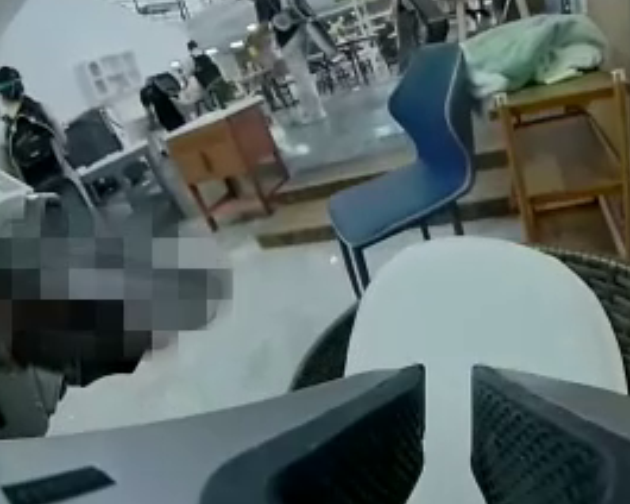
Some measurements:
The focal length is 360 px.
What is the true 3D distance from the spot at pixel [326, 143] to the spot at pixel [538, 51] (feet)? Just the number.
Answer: 7
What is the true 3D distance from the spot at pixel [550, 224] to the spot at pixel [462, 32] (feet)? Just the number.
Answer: 4
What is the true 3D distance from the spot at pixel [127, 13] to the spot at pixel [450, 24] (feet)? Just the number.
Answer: 16
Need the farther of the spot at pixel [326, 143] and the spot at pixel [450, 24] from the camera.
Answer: spot at pixel [326, 143]
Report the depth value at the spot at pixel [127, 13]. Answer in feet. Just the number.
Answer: 15
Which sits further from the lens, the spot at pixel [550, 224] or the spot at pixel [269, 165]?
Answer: spot at pixel [269, 165]
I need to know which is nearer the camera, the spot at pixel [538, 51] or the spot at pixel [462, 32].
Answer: spot at pixel [538, 51]
